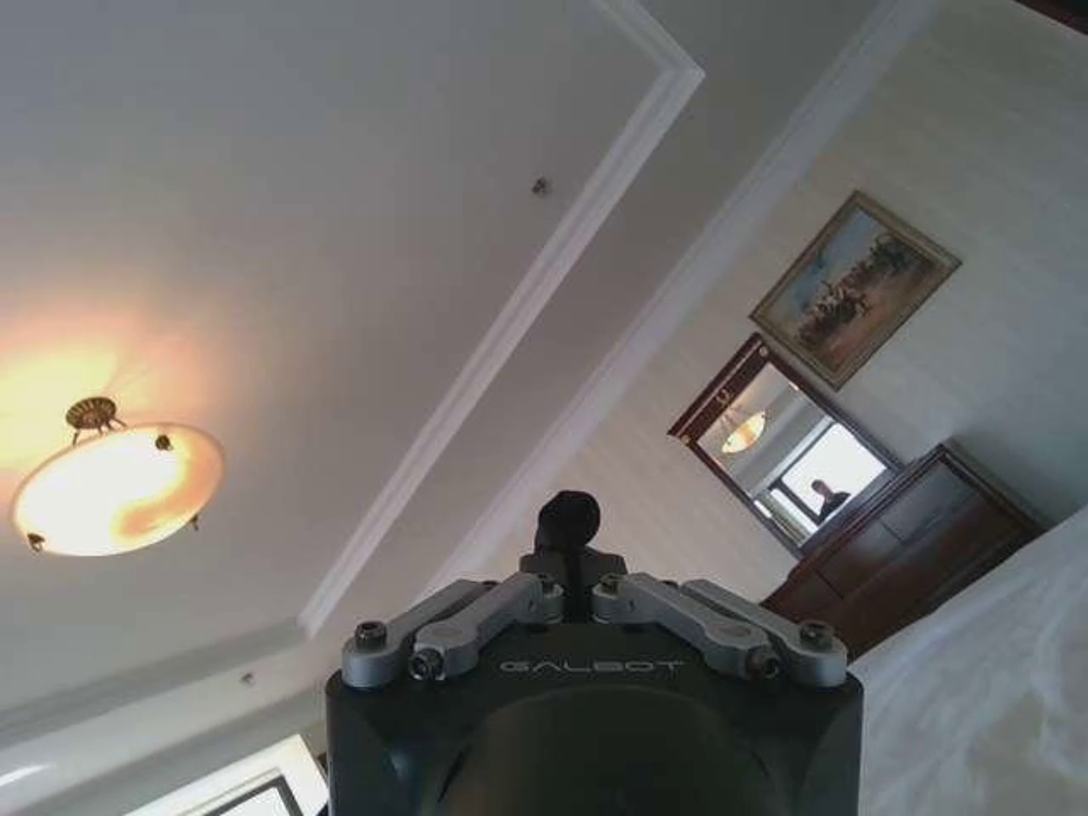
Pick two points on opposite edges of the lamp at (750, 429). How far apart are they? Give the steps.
True size ≈ 30.1 cm
Opposite edges: (723, 453), (766, 417)
Size in pixels = √((766 - 723)² + (453 - 417)²) = 56 px
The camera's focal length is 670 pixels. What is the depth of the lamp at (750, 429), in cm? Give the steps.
Distance from the camera = focal length × true size / size in pixels = 670 × 30.1 / 56 = 360.1 cm
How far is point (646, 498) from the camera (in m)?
3.991
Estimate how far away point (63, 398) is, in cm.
204.6
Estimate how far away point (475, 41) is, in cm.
208.4
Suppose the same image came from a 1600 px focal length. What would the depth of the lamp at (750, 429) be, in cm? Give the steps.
Distance from the camera = focal length × true size / size in pixels = 1600 × 30.1 / 56 = 860.0 cm
